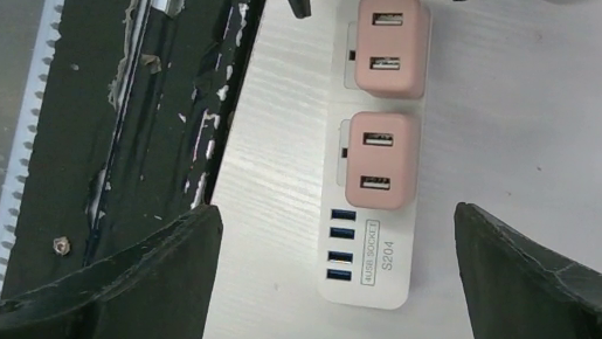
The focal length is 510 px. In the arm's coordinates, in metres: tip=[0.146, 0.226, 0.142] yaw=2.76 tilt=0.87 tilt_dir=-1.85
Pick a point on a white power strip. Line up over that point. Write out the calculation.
White power strip: at (365, 262)
Where the gripper would land: (354, 192)
Error right in the image: about 0.002 m
Error up in the image: about -0.040 m
Image right, in the arm's axes = (cos(yaw), sin(yaw)) = (cos(2.76), sin(2.76)) = (-0.928, 0.372)
Image up, in the arm's axes = (-sin(yaw), cos(yaw)) = (-0.372, -0.928)
Move = error right * image right + error up * image up = 0.002 * (-0.928, 0.372) + (-0.040) * (-0.372, -0.928) = (0.013, 0.038) m
Target = tip + move = (0.146, 0.226) + (0.013, 0.038) = (0.159, 0.264) m
Distance to move = sqrt(0.013^2 + 0.038^2) = 0.040 m
Lined up already (within 0.02 m)? 0.040 >= 0.02, so no
